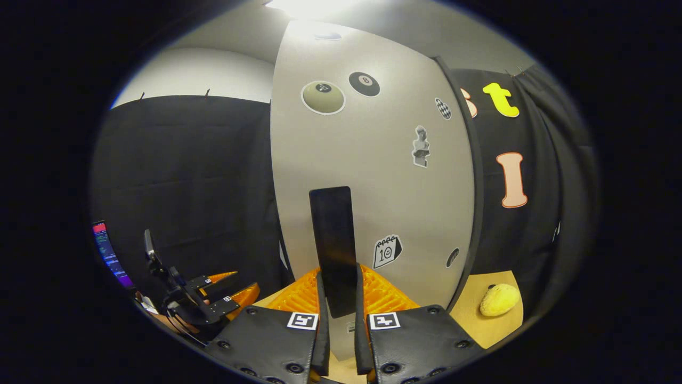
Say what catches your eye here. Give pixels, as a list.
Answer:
- pale door [373, 176]

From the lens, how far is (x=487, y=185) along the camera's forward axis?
22.21 inches

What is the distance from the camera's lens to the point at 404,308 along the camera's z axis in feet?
0.253

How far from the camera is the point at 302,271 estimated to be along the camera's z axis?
0.119m
